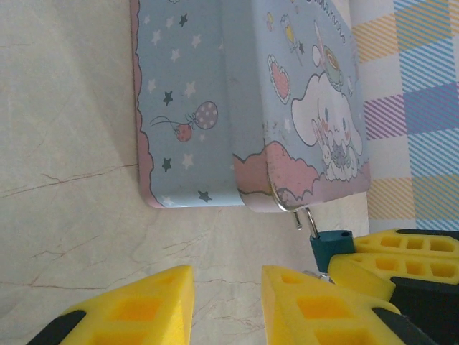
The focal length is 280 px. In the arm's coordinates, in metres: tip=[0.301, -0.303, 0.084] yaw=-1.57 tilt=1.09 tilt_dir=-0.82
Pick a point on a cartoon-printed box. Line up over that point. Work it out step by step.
Cartoon-printed box: pixel (249, 103)
Where the gripper would land: (113, 265)
Error right in the picture ≈ 0.004 m
Error up in the picture ≈ 0.061 m
Picture right, in the arm's axes = (cos(yaw), sin(yaw)) = (cos(-1.57), sin(-1.57)) = (0.001, -1.000)
Picture up, in the arm's axes = (-sin(yaw), cos(yaw)) = (1.000, 0.001)
Move = error right * picture right + error up * picture up = 0.004 * (0.001, -1.000) + 0.061 * (1.000, 0.001) = (0.061, -0.004) m
Target = tip + move = (0.301, -0.303) + (0.061, -0.004) = (0.362, -0.307) m
Length of the move = sqrt(0.061^2 + (-0.004)^2) = 0.061 m
Lined up to begin with (within 0.02 m)? 0.061 >= 0.02, so no
